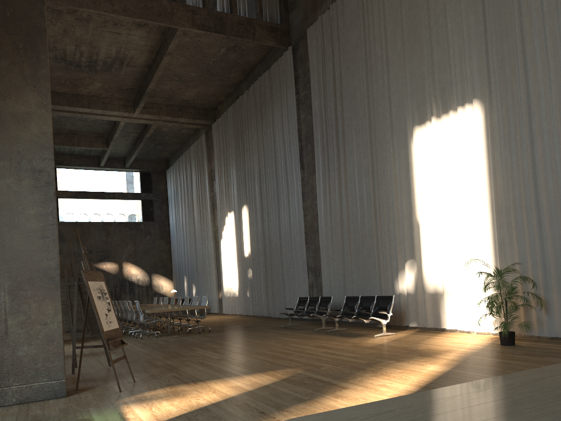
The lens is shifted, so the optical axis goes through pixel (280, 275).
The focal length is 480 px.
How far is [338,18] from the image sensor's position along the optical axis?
1277cm

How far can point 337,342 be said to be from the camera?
31.2ft

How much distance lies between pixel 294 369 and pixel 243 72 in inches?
580

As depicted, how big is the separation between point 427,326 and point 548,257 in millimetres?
3039

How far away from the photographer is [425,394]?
3515 mm

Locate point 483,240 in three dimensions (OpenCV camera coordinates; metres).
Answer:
(3.77, -0.66, 8.95)

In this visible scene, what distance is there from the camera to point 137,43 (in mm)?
15721

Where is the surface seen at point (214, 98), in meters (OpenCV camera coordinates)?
(-2.83, -7.59, 20.64)

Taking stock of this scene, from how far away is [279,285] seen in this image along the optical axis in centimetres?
1659

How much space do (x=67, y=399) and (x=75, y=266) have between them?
2763 mm

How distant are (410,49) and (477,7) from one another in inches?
68.9

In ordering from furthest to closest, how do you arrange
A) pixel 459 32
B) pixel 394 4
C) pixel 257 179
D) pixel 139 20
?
pixel 257 179
pixel 139 20
pixel 394 4
pixel 459 32

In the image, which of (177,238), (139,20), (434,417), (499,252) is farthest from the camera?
(177,238)

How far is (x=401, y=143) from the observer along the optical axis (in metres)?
10.8

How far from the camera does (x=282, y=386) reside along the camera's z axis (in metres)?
5.72

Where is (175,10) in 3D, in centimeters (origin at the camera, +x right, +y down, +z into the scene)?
(-302, -760, 1379)

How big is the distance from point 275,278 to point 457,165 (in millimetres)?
8512

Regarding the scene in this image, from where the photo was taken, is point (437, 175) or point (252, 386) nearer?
point (252, 386)

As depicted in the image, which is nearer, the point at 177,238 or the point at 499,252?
the point at 499,252

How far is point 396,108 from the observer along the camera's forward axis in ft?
35.8

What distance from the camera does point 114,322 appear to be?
647 centimetres

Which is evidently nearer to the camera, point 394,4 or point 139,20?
point 394,4

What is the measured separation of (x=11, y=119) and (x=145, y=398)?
3654 mm
